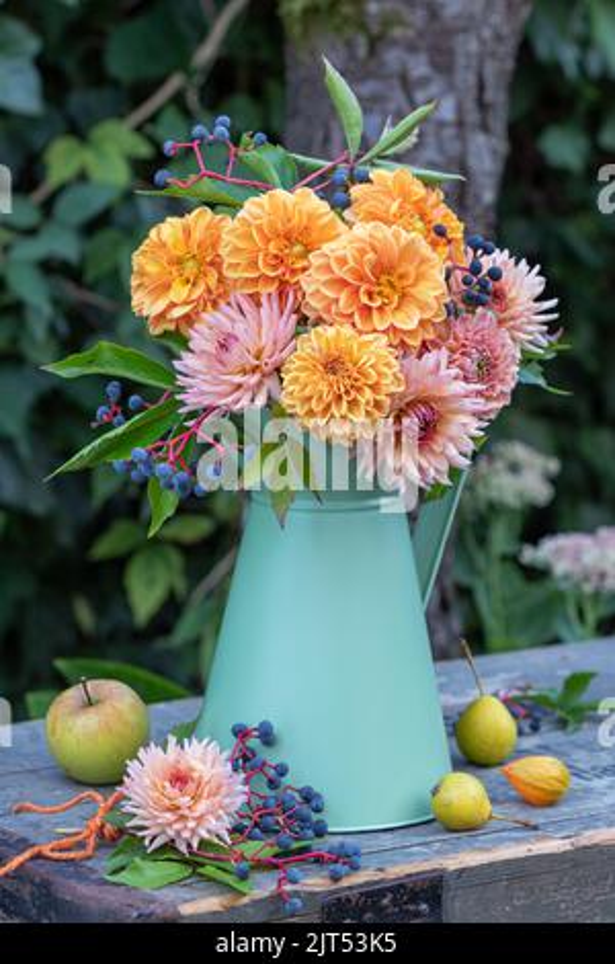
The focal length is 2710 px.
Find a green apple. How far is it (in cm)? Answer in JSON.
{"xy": [97, 729], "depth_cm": 187.6}
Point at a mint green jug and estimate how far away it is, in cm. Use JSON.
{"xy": [337, 653], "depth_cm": 182.2}
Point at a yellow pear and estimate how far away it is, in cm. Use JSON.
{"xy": [484, 727], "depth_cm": 193.7}
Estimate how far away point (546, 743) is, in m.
2.040
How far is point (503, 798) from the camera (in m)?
1.888
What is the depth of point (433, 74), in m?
2.560
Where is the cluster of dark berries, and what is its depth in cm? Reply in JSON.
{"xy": [281, 819], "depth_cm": 176.1}
